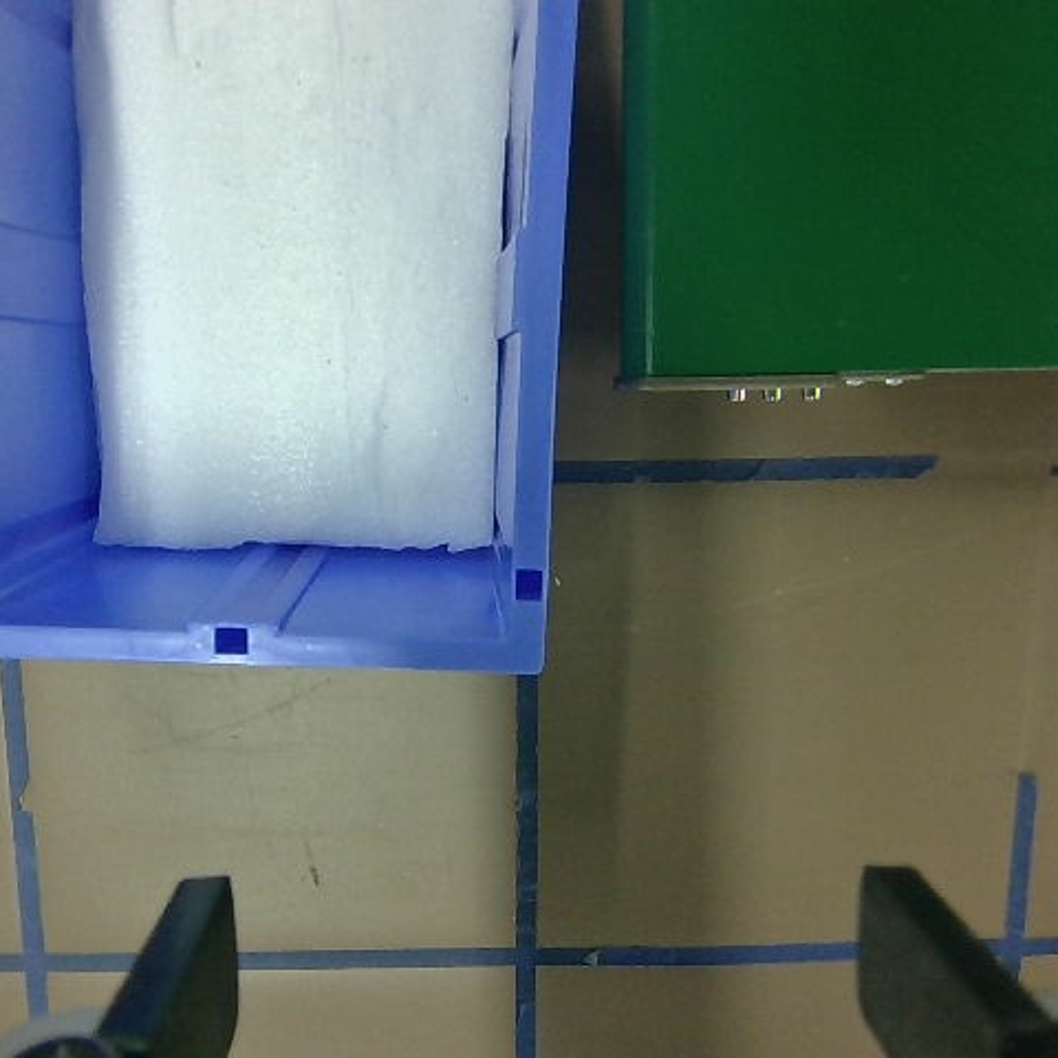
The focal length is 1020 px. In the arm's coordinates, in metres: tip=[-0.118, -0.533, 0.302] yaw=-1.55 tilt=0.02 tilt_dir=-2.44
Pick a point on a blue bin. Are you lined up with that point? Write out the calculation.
Blue bin: at (16, 578)
Spot straight below the gripper: (495, 642)
Gap right in the image ≈ -0.169 m
Gap up in the image ≈ 0.018 m
Image right, in the arm's axes = (cos(yaw), sin(yaw)) = (cos(-1.55), sin(-1.55)) = (0.021, -1.000)
Image up, in the arm's axes = (-sin(yaw), cos(yaw)) = (1.000, 0.021)
Move = gap right * image right + gap up * image up = -0.169 * (0.021, -1.000) + 0.018 * (1.000, 0.021) = (0.014, 0.169) m
New position = tip + move = (-0.118, -0.533) + (0.014, 0.169) = (-0.104, -0.364) m
Length of the move = sqrt(0.014^2 + 0.169^2) = 0.170 m
Lined up (within 0.02 m)? 0.170 >= 0.02, so no
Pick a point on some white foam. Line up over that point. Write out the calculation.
White foam: at (294, 155)
Spot straight below the gripper: (495, 642)
Gap right in the image ≈ -0.071 m
Gap up in the image ≈ 0.175 m
Image right, in the arm's axes = (cos(yaw), sin(yaw)) = (cos(-1.55), sin(-1.55)) = (0.021, -1.000)
Image up, in the arm's axes = (-sin(yaw), cos(yaw)) = (1.000, 0.021)
Move = gap right * image right + gap up * image up = -0.071 * (0.021, -1.000) + 0.175 * (1.000, 0.021) = (0.174, 0.075) m
New position = tip + move = (-0.118, -0.533) + (0.174, 0.075) = (0.056, -0.458) m
Length of the move = sqrt(0.174^2 + 0.075^2) = 0.189 m
Lined up to begin with (within 0.02 m)? 0.189 >= 0.02, so no
